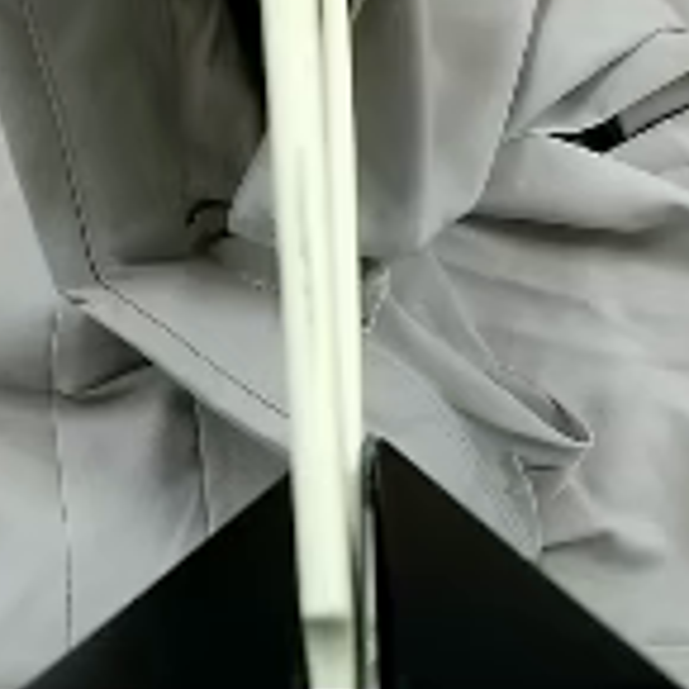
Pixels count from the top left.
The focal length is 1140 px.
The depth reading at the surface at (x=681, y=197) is 0.40 m.
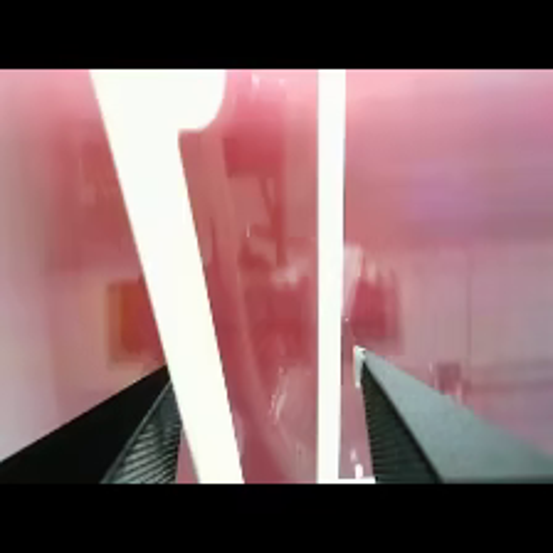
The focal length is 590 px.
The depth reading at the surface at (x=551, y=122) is 0.17 m.
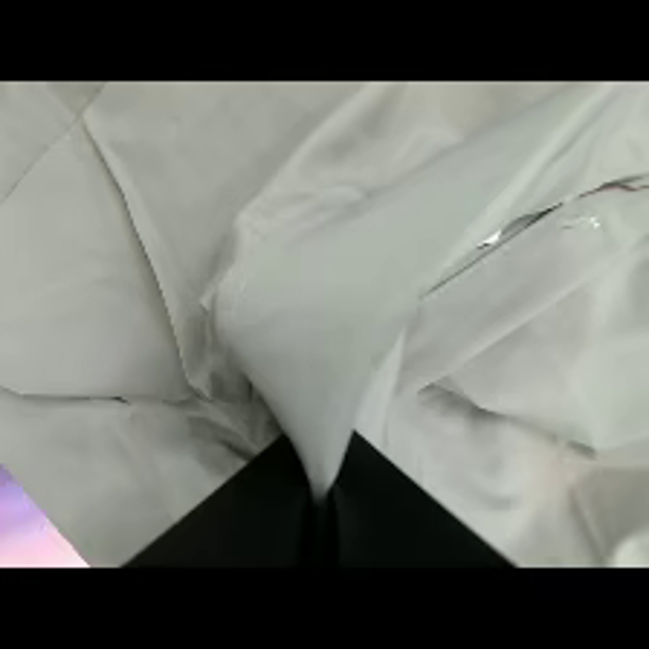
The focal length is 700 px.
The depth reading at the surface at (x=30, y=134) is 0.24 m.
